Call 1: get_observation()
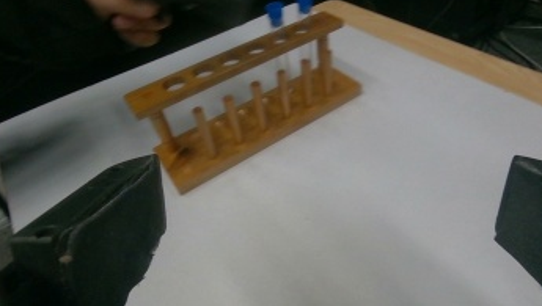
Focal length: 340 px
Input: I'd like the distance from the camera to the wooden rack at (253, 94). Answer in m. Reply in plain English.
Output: From the viewpoint of this photo, the wooden rack at (253, 94) is 0.331 meters away.
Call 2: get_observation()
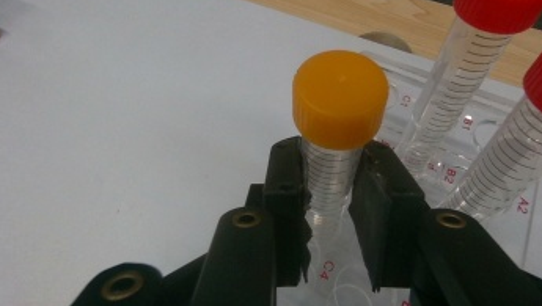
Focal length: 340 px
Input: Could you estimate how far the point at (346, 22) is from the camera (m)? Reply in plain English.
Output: The range from the camera to the point at (346, 22) is 0.291 meters.
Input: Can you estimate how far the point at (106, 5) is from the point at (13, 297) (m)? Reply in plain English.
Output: The direct distance between the point at (13, 297) and the point at (106, 5) works out to 0.227 meters.
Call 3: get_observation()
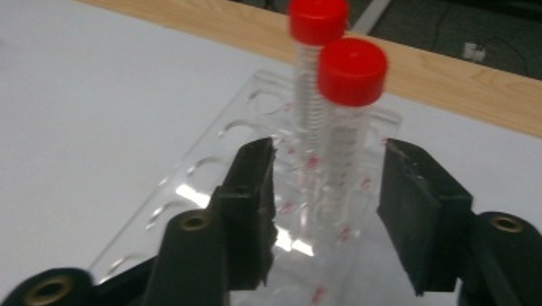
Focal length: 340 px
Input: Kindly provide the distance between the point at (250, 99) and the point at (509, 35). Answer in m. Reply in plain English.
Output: The actual distance between the point at (250, 99) and the point at (509, 35) is close to 1.529 meters.
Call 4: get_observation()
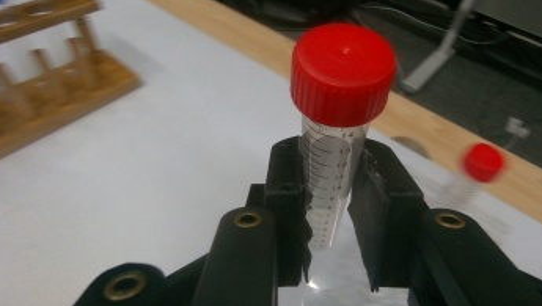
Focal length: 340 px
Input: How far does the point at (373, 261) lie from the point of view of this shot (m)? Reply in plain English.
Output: From the lens, the point at (373, 261) is about 0.079 meters away.
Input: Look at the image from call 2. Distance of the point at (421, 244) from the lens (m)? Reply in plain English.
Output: The point at (421, 244) lies at roughly 0.069 meters from the camera.
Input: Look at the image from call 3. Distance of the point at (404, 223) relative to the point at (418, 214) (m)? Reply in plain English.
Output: The point at (418, 214) and the point at (404, 223) sit about 0.009 meters from each other.
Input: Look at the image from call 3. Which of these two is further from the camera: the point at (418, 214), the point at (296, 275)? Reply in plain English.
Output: Checking the point at (418, 214) against the point at (296, 275), the farther from the camera turns out to be the point at (296, 275).
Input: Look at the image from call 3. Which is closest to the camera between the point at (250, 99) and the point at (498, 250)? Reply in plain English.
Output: Between the point at (250, 99) and the point at (498, 250), the one that comes first in depth is the point at (498, 250).
